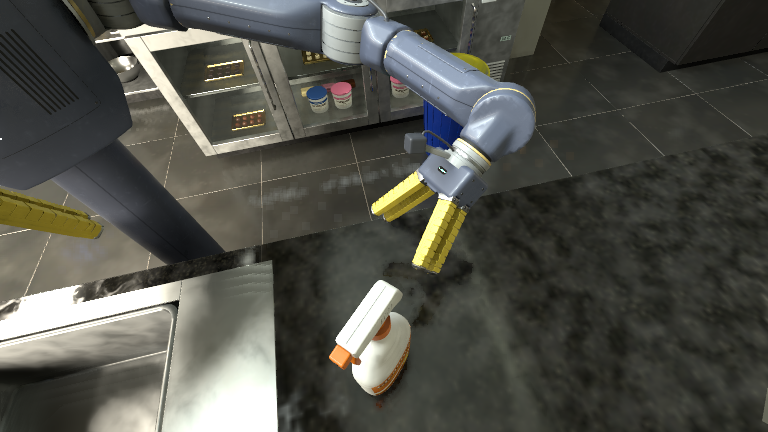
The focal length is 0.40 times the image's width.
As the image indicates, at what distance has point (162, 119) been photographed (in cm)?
241.3

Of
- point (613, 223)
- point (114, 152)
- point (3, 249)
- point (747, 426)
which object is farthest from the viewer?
point (3, 249)

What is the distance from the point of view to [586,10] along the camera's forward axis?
9.848 ft

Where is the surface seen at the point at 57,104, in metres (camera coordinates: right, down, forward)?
(-0.564, -0.192, 0.560)

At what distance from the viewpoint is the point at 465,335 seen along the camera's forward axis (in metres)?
0.548

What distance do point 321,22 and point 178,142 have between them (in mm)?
2118

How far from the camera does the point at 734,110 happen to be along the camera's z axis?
2.145 meters

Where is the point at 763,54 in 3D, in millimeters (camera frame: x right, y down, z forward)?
(2896, -1232, 2475)

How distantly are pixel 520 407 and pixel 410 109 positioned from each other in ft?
6.071

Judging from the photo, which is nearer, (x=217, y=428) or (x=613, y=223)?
(x=217, y=428)

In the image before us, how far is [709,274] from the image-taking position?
58.6cm

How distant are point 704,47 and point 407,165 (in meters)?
2.201

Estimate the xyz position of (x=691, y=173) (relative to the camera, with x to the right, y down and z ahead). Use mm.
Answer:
(680, -94, 717)

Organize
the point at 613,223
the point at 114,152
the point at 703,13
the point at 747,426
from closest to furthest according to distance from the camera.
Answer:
the point at 747,426
the point at 613,223
the point at 114,152
the point at 703,13

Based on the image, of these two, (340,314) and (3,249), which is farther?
(3,249)

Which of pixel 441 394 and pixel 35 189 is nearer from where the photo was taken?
pixel 441 394

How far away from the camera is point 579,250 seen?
626 millimetres

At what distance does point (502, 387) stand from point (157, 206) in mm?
883

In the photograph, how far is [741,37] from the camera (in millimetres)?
2206

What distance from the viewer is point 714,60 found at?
2.436 metres

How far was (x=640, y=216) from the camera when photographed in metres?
0.662

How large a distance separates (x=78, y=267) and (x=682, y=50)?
3970 millimetres

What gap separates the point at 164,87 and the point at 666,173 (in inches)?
79.35
